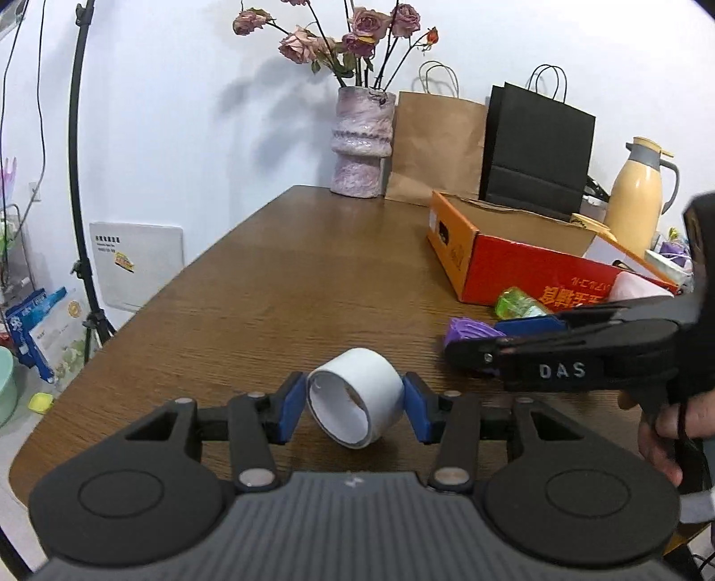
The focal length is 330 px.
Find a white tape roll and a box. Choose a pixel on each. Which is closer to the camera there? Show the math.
White tape roll: pixel (371, 388), depth ≈ 13.4 cm
Box: pixel (490, 249), depth ≈ 28.3 cm
Comparison: 13.4 < 28.3
Closer to the camera: white tape roll
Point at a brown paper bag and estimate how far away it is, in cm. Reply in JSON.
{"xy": [438, 150], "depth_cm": 67.5}
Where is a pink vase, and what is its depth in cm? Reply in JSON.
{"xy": [361, 142], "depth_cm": 62.9}
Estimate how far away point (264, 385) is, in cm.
19.1
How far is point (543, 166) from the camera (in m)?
0.622
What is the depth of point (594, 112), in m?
0.622
